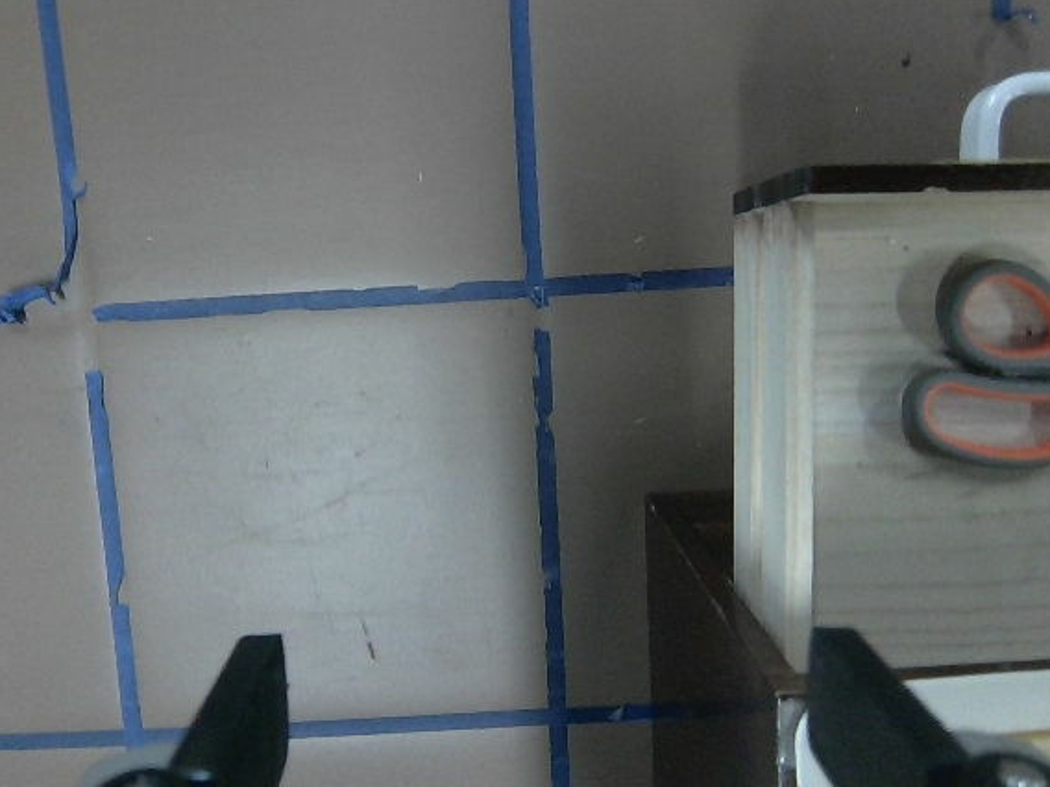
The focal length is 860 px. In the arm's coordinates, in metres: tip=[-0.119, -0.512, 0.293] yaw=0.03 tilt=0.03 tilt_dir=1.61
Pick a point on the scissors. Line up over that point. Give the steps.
Scissors: at (1010, 375)
Where the gripper would land: (502, 406)
Offset right in the picture ≈ 0.193 m
Offset up in the picture ≈ 0.029 m
Picture right, in the arm's axes = (cos(yaw), sin(yaw)) = (cos(0.03), sin(0.03)) = (1.000, 0.030)
Picture up, in the arm's axes = (-sin(yaw), cos(yaw)) = (-0.030, 1.000)
Move = offset right × picture right + offset up × picture up = 0.193 × (1.000, 0.030) + 0.029 × (-0.030, 1.000) = (0.192, 0.035) m
New position = tip + move = (-0.119, -0.512) + (0.192, 0.035) = (0.073, -0.477) m
Length of the move = √(0.192² + 0.035²) = 0.195 m
Lined up before the move (within 0.02 m)? 0.195 ≥ 0.02, so no
